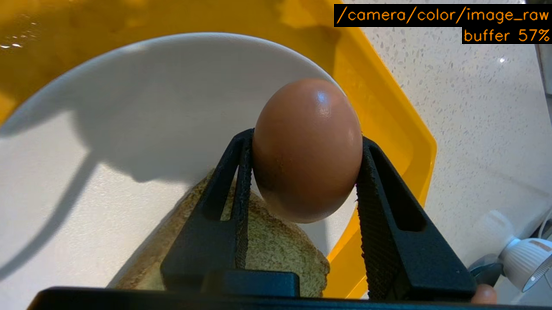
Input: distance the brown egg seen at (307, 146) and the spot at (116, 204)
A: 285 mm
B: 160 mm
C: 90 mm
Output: C
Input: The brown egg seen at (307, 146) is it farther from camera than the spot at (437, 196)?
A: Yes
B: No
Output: B
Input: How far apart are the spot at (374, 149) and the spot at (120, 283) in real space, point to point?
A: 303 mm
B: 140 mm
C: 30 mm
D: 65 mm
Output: B
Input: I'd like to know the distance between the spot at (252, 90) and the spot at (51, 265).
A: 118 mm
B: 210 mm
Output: A
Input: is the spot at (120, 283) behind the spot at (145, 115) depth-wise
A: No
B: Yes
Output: B
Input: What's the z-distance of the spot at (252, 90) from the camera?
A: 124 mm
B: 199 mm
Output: A
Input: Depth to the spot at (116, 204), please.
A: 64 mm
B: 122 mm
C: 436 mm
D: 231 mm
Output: B
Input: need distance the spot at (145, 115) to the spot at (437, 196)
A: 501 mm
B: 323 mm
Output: B
